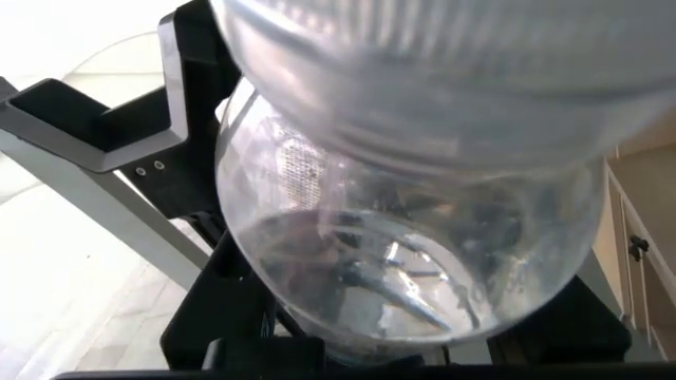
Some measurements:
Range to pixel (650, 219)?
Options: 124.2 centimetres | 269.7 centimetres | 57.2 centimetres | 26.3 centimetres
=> 57.2 centimetres
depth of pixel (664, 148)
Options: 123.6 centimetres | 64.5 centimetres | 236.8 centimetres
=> 64.5 centimetres
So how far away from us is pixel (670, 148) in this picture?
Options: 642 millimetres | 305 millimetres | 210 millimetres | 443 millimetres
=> 642 millimetres
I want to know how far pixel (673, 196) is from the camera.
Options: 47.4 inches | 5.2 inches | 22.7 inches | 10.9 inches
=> 22.7 inches
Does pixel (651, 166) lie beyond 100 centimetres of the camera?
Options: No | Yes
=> No
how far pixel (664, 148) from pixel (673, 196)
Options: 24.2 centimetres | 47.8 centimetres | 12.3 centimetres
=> 12.3 centimetres
